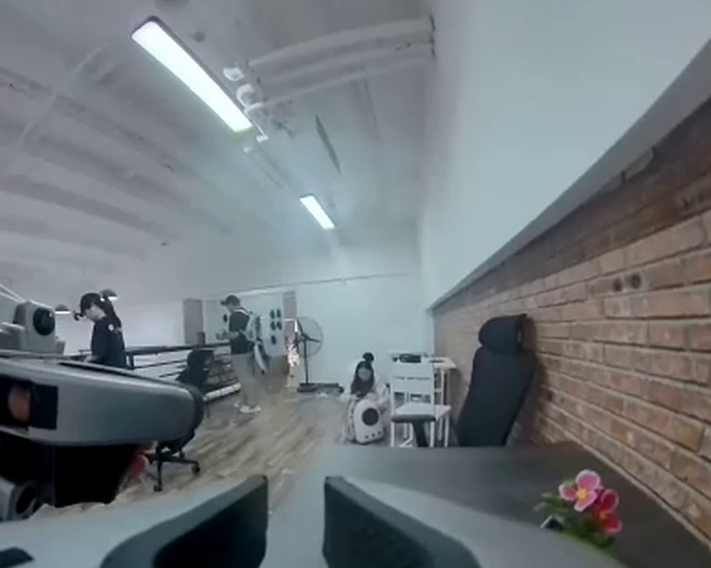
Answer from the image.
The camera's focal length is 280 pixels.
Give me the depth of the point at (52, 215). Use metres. 2.904 metres
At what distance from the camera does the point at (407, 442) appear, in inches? 93.7 inches
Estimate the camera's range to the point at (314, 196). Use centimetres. 367.1 centimetres
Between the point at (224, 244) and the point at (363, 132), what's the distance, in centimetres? 339.3 centimetres
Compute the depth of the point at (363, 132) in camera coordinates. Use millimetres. 2906 millimetres
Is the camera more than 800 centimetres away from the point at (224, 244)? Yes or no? No
